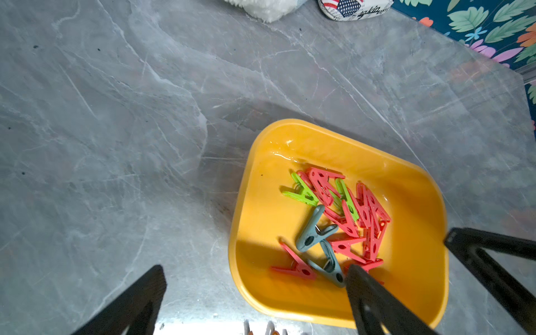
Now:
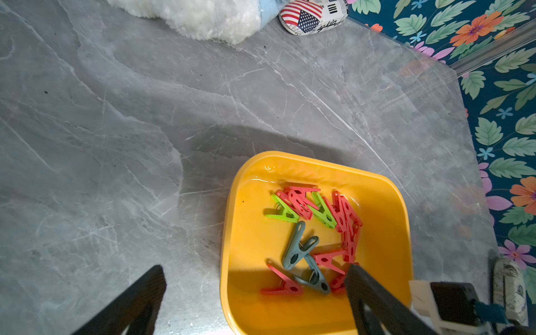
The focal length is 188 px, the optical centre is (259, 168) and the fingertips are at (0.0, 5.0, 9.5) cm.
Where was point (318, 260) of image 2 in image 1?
[335, 247]
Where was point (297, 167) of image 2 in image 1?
[321, 146]
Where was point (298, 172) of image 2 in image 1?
[322, 153]
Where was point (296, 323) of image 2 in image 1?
[305, 302]
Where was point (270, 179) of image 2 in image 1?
[292, 157]
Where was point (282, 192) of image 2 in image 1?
[303, 172]
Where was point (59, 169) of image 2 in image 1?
[100, 116]
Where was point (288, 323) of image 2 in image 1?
[295, 300]
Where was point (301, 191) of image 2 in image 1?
[324, 174]
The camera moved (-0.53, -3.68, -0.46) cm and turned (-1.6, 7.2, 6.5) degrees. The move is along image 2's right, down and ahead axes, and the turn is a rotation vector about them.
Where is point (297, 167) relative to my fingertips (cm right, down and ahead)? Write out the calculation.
Same point in image 1: (321, 146)
Lens distortion: small
Corrected for the turn = (321, 146) rotated by (1.6, -7.2, -6.5) degrees = (293, 136)
Disparity in y = 136 - 167 = -31 px
Pixels from centre = 136 - 168 = -32 px
Depth = (focal length * move down - pixels from centre * move ahead) / disparity = (188 * (-3.68) - (-32) * (-0.46)) / (-31) = (-691.84 - 14.72) / (-31) = -706.56 / (-31) = 22.8 cm
Right of the camera = (x - centre x) * depth / focal length = (297 - 259) * 22.8 / 188 = 4.6 cm
Down from the camera = (y - centre y) * depth / focal length = (167 - 168) * 22.8 / 188 = -0.1 cm
Offset = (right, down, depth) - fingertips = (4.6, -0.1, 22.8) - (0.0, 5.0, 9.5) = (4.6, -5.1, 13.3) cm
Between the fingers? no
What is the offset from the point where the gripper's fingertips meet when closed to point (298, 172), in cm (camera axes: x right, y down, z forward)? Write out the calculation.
Same point in image 1: (322, 153)
Lens distortion: small
Corrected for the turn = (322, 153) rotated by (1.6, -7.2, -6.5) degrees = (295, 143)
Disparity in y = 143 - 172 = -29 px
Pixels from centre = 143 - 168 = -25 px
Depth = (focal length * move down - pixels from centre * move ahead) / disparity = (188 * (-3.68) - (-25) * (-0.46)) / (-29) = (-691.84 - 11.5) / (-29) = -703.34 / (-29) = 24.3 cm
Right of the camera = (x - centre x) * depth / focal length = (298 - 259) * 24.3 / 188 = 5.0 cm
Down from the camera = (y - centre y) * depth / focal length = (172 - 168) * 24.3 / 188 = 0.5 cm
Offset = (right, down, depth) - fingertips = (5.0, 0.5, 24.3) - (0.0, 5.0, 9.5) = (5.0, -4.5, 14.8) cm
Between the fingers? no
